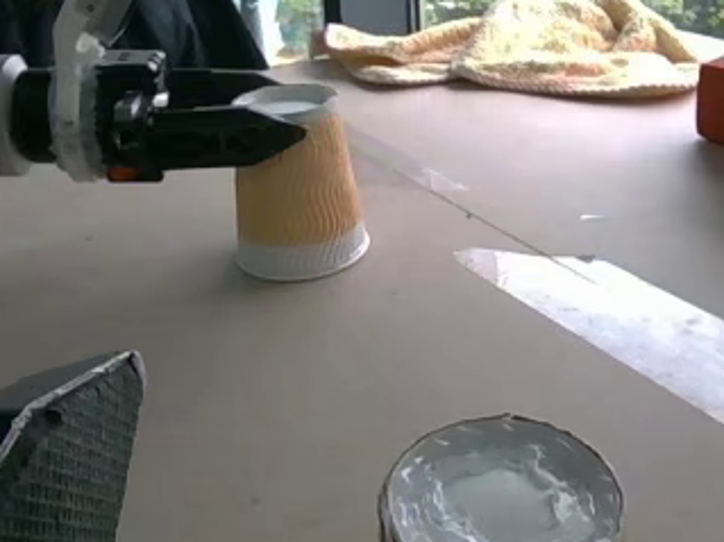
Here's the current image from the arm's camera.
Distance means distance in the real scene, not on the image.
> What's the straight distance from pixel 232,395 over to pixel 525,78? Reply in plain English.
The distance is about 44.5 cm.
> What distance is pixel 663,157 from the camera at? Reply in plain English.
The depth is 56.5 cm.
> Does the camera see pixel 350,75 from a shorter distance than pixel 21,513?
no
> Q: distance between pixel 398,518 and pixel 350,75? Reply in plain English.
Close to 64.8 cm.
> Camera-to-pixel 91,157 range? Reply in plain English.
I'd say 43.8 cm.
